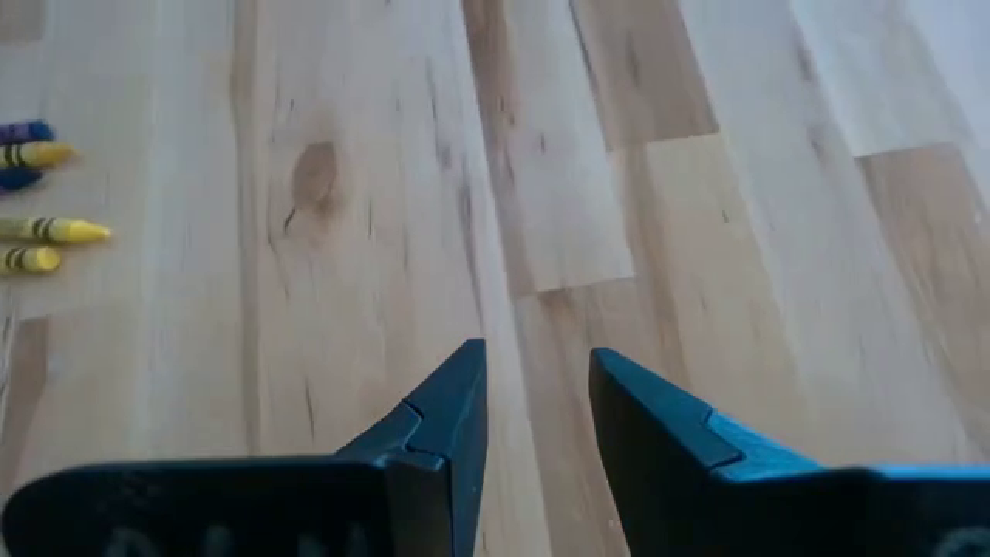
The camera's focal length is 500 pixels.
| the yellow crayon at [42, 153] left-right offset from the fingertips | 19cm to the left. |
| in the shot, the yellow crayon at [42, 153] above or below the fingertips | Above. |
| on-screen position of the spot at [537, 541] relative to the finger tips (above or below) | Below. |
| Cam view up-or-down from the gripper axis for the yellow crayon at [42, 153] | Up. |
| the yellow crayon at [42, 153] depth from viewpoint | 19cm. |
